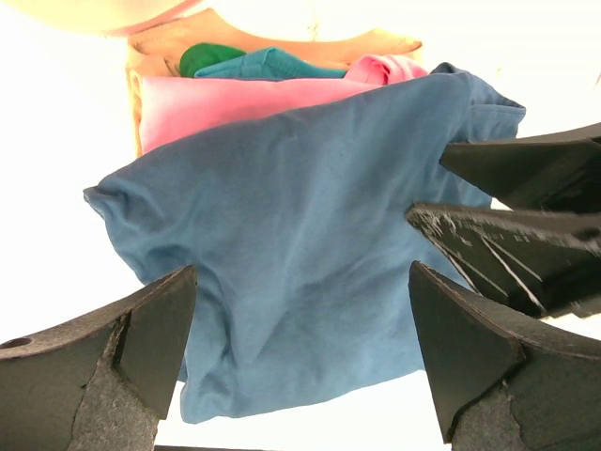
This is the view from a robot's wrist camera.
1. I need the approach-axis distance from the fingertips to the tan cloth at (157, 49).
About 19.1 centimetres.
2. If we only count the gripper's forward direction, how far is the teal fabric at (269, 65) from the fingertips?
About 16.7 centimetres.
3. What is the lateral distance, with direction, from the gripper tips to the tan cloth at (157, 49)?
Left 10.7 centimetres.
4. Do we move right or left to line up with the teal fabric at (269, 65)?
Left.
